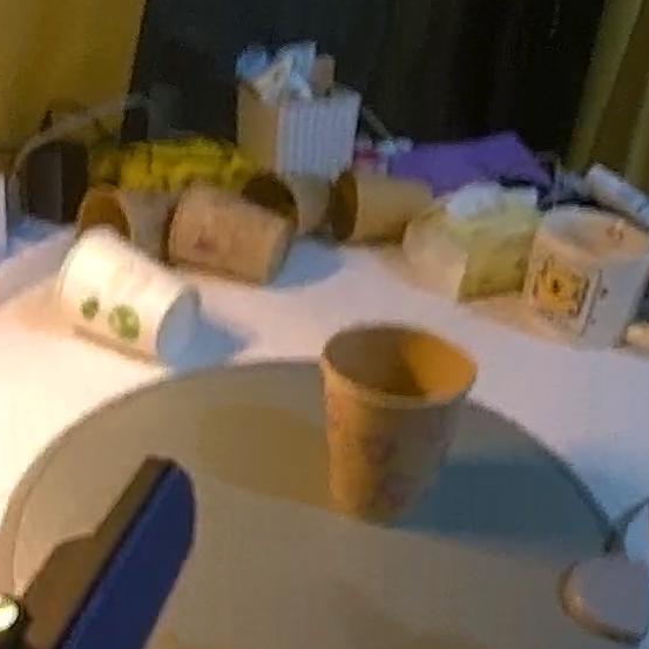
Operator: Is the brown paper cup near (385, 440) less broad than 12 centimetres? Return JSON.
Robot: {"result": true}
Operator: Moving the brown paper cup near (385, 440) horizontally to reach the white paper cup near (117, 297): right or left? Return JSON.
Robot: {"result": "left"}
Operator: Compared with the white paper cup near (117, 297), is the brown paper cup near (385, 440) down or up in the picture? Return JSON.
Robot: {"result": "down"}
